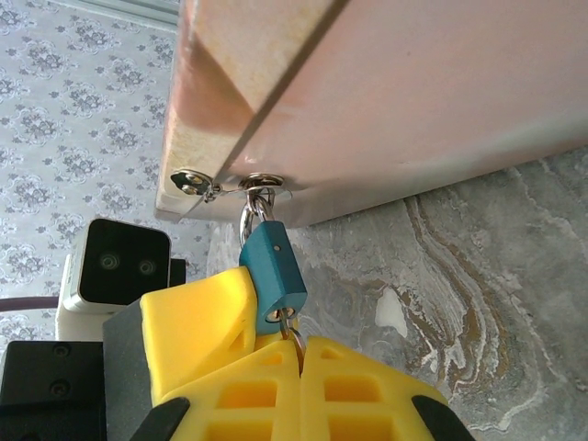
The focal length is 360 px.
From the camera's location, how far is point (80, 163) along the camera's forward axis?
24.44 inches

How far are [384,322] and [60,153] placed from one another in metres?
0.66

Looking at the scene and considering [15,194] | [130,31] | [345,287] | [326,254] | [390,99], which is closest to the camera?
[390,99]

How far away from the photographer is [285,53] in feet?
0.17

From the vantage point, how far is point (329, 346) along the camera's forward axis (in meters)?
0.08

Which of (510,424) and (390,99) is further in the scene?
(510,424)

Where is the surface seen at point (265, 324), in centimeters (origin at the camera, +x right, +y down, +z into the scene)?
(-0.8, 2.9, 10.0)

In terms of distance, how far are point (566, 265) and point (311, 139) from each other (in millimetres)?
69

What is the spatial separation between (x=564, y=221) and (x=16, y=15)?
0.80m

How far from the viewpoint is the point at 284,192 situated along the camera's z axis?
0.12 meters

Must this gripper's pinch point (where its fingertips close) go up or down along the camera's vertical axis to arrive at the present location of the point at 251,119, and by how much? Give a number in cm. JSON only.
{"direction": "up", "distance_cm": 5.5}

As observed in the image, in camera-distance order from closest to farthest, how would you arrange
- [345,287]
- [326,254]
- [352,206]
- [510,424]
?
[510,424] → [352,206] → [345,287] → [326,254]

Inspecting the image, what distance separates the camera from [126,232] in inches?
6.91

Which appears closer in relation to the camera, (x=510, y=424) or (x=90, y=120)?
(x=510, y=424)

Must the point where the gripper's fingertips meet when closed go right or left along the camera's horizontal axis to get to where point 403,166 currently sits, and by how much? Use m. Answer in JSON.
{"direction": "right", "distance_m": 0.028}

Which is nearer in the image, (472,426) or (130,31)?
(472,426)

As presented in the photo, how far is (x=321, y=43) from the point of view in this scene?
4.9cm

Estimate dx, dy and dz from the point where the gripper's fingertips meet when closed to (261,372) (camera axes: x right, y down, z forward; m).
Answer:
(-0.008, -0.005, -0.021)

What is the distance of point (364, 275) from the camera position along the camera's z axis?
169mm

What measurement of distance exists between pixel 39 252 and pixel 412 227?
661 mm

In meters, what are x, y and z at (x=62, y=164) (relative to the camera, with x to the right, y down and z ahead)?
(-0.399, -0.096, 0.611)

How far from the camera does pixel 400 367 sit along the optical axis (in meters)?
0.14

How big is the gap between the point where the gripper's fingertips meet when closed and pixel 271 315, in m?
0.01

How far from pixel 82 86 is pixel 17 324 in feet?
1.36

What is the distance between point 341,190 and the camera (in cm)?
12.2

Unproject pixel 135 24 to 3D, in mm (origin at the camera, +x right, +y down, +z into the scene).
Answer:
(-294, -363, 655)

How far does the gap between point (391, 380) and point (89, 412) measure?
114mm
